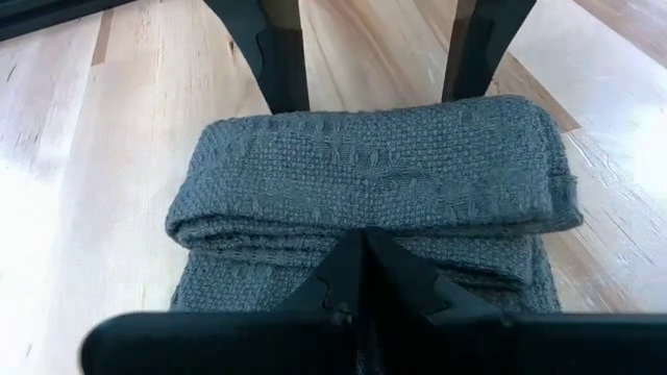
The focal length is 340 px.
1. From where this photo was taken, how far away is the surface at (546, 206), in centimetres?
approximately 9.1 centimetres
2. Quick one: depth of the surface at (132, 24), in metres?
approximately 0.227 metres
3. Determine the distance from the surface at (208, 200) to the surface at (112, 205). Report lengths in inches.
approximately 2.7 inches
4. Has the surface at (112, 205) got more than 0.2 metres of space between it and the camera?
no
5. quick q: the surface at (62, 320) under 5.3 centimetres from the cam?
no
